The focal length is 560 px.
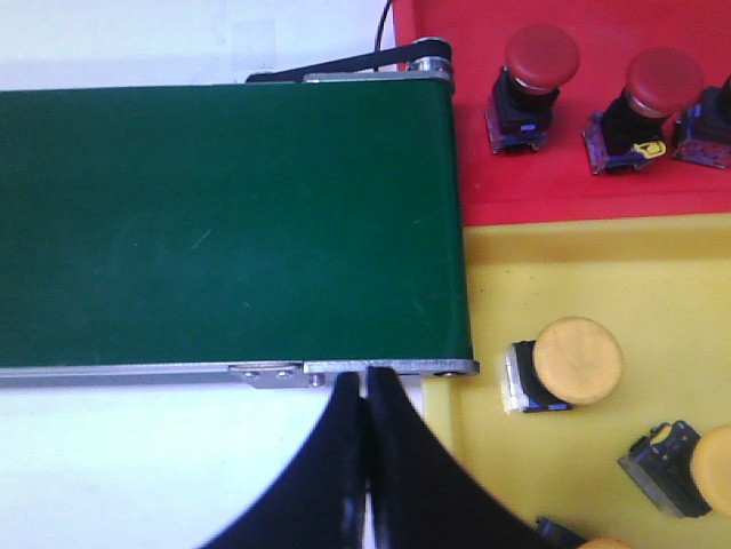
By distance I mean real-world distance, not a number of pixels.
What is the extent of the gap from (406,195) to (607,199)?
0.123 meters

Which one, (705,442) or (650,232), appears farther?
(650,232)

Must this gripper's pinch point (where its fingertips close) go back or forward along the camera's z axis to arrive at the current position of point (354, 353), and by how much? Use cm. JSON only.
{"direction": "forward", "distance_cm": 13.7}

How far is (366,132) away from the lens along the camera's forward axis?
0.289 m

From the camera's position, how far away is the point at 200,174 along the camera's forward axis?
282 millimetres

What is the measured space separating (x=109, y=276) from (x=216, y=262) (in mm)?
50

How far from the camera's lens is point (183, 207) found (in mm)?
277

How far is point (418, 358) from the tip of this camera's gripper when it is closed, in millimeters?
139

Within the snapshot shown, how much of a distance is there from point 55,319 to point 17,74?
22.4 cm

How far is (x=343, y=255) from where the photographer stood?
269 millimetres

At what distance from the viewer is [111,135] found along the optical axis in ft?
0.948

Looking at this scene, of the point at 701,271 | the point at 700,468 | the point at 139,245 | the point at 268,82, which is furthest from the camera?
the point at 701,271

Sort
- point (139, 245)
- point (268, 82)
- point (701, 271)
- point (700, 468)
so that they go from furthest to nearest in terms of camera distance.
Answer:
1. point (701, 271)
2. point (268, 82)
3. point (139, 245)
4. point (700, 468)

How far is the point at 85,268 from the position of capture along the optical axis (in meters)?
0.268

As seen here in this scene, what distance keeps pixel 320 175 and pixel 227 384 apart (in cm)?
13.3

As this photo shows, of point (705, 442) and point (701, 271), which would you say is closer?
point (705, 442)

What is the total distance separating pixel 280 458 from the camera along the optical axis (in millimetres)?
309

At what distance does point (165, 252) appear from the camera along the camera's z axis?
0.270 meters

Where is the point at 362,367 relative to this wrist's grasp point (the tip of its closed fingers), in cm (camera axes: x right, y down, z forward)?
(-0.3, 1.6, 13.5)

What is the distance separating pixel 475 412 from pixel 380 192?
13.3cm

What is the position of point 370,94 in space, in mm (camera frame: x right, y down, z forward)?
(5, -88, 296)

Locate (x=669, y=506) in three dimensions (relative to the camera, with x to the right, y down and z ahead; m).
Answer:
(0.150, 0.119, 0.276)

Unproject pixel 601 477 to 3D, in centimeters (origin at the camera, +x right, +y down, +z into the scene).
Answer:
(12.6, 11.4, 29.9)

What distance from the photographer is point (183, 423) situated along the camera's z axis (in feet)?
1.035

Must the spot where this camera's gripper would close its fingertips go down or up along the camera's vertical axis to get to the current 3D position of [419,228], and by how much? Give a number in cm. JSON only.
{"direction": "up", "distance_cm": 4.8}

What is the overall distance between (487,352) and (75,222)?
22.7cm

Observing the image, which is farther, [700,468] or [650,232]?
[650,232]
